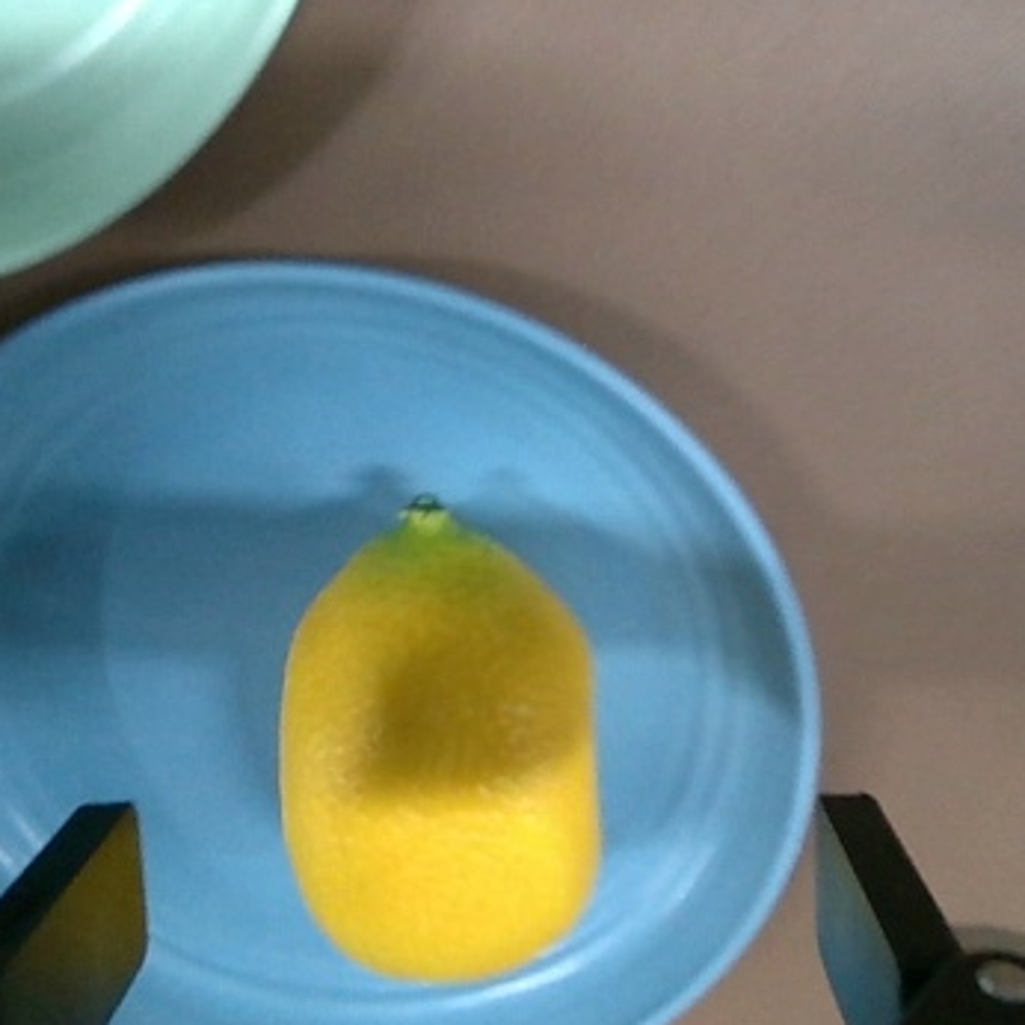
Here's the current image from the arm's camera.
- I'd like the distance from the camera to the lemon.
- Maybe 17.8 centimeters.
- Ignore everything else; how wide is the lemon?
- Approximately 5.2 centimeters.
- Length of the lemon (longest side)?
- 8.1 centimeters end to end.
